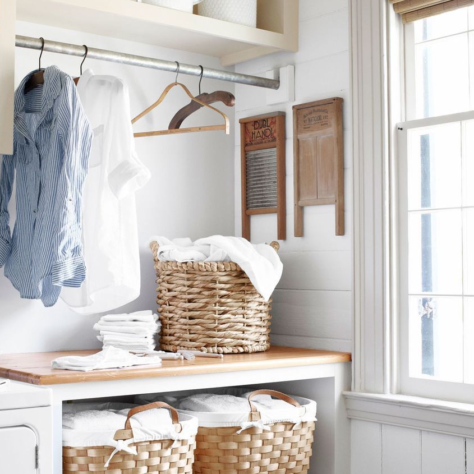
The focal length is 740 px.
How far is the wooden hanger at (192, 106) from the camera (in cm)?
260.5
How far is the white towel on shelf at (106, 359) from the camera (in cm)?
210.4
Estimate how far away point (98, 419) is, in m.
2.104
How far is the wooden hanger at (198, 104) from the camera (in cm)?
273.4
